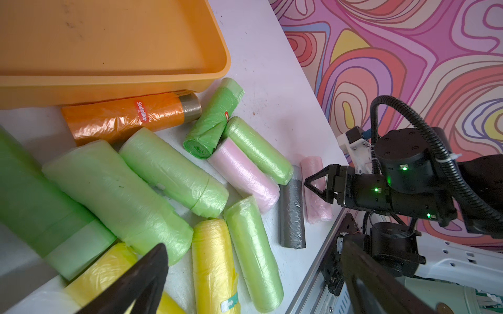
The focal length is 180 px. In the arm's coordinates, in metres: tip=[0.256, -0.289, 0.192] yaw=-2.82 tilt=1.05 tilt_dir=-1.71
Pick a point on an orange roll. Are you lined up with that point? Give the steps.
Orange roll: pixel (125, 116)
Going straight down, the gripper lands at: (178, 246)
Offset right in the picture ≈ -0.079 m
Offset up in the picture ≈ 0.126 m
Picture right, in the arm's axes = (cos(yaw), sin(yaw)) = (cos(-2.82), sin(-2.82)) = (-0.949, -0.316)
Picture up, in the arm's axes = (-sin(yaw), cos(yaw)) = (0.316, -0.949)
Move = offset right × picture right + offset up × picture up = -0.079 × (-0.949, -0.316) + 0.126 × (0.316, -0.949) = (0.115, -0.095) m
Goal = tip + move = (0.256, -0.289) + (0.115, -0.095) = (0.371, -0.384) m
Distance to move = √(0.115² + (-0.095)²) = 0.149 m
Lined up (within 0.02 m)? 0.149 ≥ 0.02, so no
